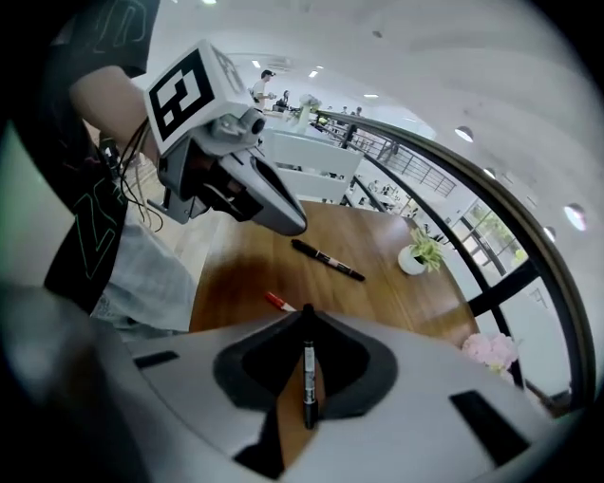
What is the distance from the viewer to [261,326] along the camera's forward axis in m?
0.075

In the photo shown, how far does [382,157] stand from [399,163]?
0.661 m

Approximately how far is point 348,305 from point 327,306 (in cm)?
3.4

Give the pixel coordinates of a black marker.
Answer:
(308,384)

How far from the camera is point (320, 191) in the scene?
0.608m

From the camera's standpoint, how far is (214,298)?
0.536 ft

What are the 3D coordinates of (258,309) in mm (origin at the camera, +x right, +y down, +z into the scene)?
(-55, 87, 169)

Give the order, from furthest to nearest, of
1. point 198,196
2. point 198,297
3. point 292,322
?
point 198,297
point 198,196
point 292,322

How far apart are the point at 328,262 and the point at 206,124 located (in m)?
0.234

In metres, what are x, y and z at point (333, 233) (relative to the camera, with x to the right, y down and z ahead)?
(0.067, -0.016, 0.296)

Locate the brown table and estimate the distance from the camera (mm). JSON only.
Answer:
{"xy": [379, 283], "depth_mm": 232}

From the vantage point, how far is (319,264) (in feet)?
0.775

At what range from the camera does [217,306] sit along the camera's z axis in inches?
6.23

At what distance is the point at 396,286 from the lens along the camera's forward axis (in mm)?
234

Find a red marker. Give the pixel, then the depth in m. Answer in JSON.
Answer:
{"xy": [277, 301], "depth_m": 0.176}

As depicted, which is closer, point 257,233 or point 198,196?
point 198,196

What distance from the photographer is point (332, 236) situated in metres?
0.289

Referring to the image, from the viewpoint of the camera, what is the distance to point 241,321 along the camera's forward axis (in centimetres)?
15.4

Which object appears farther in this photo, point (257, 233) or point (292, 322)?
point (257, 233)

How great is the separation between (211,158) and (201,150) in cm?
1.1
